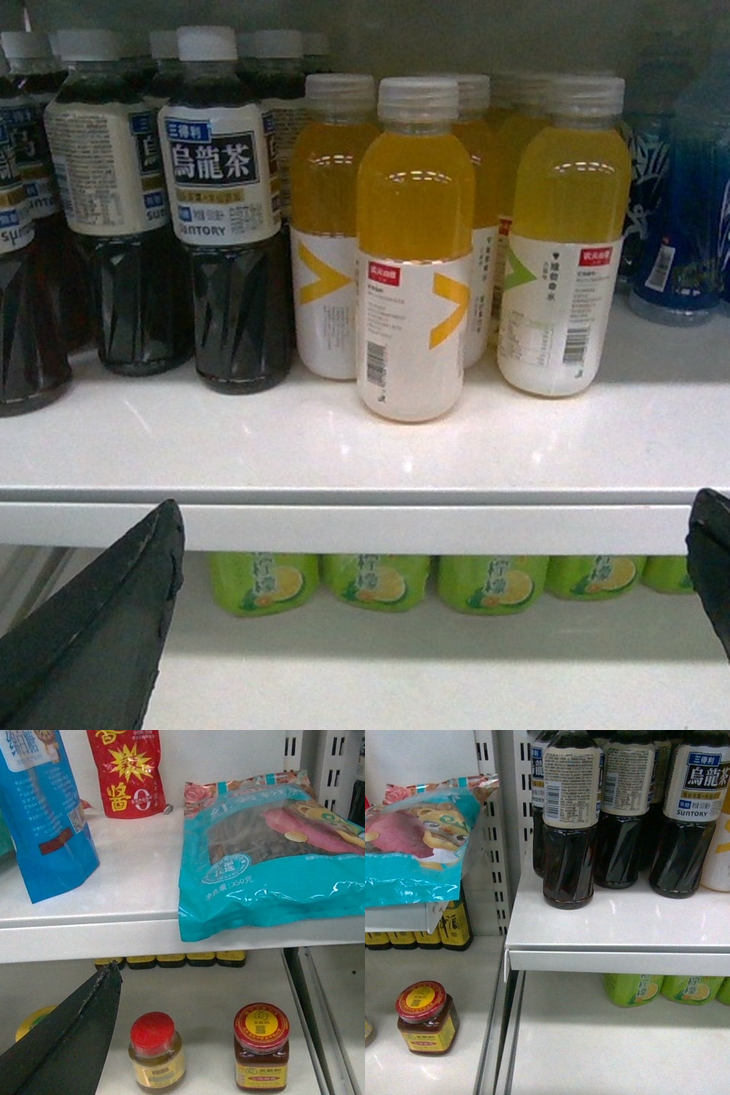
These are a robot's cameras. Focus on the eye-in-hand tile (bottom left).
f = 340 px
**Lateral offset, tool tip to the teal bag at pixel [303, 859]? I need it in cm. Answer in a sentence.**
With respect to the gripper tips, the lateral displacement of the teal bag at pixel [303, 859] is 5.2 cm to the right.

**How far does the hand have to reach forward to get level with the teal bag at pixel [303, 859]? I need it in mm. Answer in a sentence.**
The approach depth from the fingertips to the teal bag at pixel [303, 859] is about 168 mm.

